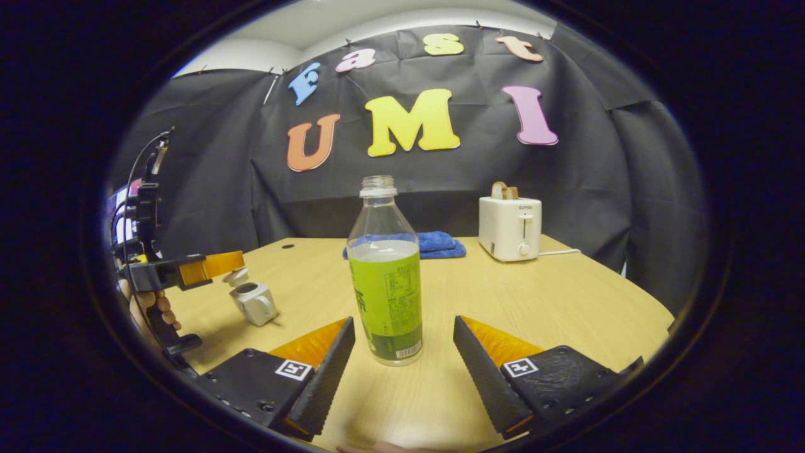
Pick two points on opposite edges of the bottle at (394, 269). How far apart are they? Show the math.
Real size ≈ 5.6 cm
Opposite edges: (351, 275), (418, 266)
Apparent size = √((418 − 351)² + (275 − 266)²) = 68 px
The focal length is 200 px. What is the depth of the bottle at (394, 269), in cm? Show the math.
Distance from the camera = focal length × real size ÷ apparent size = 200 × 5.6 ÷ 68 = 16.5 cm
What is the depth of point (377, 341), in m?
0.168
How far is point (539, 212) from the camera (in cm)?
39.4
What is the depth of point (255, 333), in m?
0.205
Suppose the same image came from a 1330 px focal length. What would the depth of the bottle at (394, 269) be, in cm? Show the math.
Distance from the camera = focal length × real size ÷ apparent size = 1330 × 5.6 ÷ 68 = 109.5 cm
